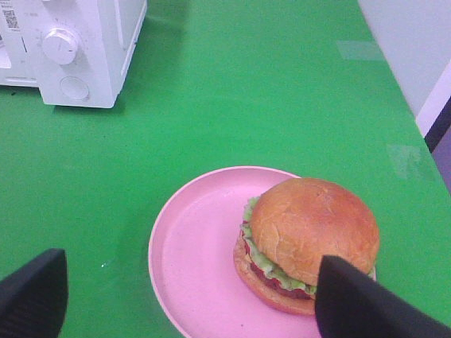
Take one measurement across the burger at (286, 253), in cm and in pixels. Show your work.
Actual size ~ 12.9 cm
Edges: (243, 281), (365, 204)
Size in the image = sqrt((365 - 243)**2 + (281 - 204)**2) = 144 px
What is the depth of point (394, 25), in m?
0.640
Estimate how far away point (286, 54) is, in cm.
65.6
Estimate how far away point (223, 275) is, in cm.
38.6
